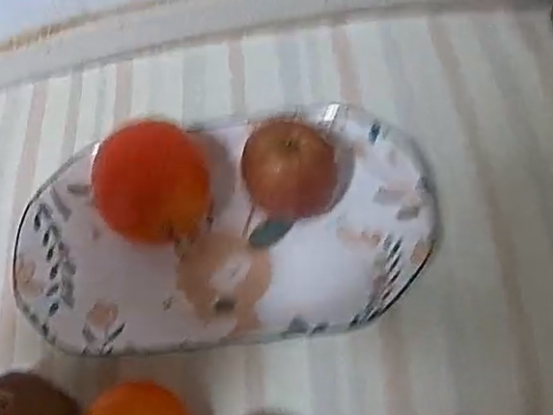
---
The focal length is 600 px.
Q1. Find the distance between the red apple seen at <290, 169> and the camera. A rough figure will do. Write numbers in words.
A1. Thirty-three centimetres.

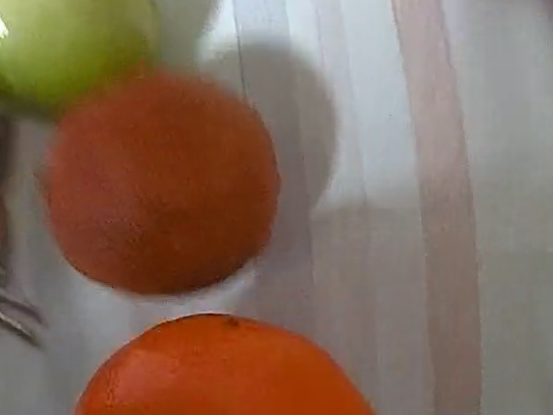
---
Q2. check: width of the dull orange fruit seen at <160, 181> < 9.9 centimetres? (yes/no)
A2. Yes.

